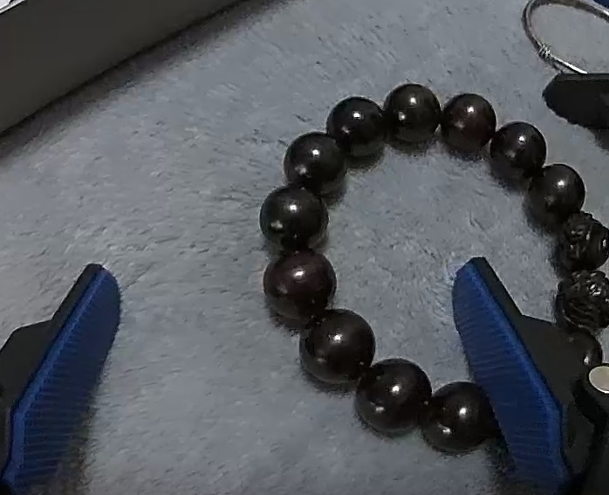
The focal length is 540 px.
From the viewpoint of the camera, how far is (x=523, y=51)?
6.04 inches

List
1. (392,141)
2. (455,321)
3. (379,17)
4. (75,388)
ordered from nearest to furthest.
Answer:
(75,388)
(455,321)
(392,141)
(379,17)

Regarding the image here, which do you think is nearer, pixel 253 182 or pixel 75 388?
pixel 75 388

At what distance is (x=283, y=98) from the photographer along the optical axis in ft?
0.46

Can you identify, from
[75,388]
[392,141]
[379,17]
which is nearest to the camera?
[75,388]

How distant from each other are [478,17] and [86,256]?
0.14m

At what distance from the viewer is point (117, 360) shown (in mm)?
105

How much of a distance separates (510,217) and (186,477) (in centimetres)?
9.3

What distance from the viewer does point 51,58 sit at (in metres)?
0.12

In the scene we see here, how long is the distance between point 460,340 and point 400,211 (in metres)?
0.03

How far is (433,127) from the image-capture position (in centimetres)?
12.9

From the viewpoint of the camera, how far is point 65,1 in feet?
0.36

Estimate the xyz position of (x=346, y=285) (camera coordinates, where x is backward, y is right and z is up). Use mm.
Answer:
(-116, 9, -8)

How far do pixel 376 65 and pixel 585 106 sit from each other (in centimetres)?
6.4

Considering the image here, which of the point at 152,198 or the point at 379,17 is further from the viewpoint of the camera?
the point at 379,17

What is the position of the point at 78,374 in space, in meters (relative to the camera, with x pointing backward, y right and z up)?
(-0.091, -0.041, -0.025)

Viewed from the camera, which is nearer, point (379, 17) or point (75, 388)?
point (75, 388)

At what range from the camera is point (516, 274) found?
11.8cm

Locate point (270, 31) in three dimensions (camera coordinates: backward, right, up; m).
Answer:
(-0.151, -0.010, 0.064)

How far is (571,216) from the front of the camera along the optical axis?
0.12 meters

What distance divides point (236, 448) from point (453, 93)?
10.7 cm

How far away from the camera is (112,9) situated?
0.12 metres

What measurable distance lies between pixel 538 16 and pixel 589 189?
7.4 cm
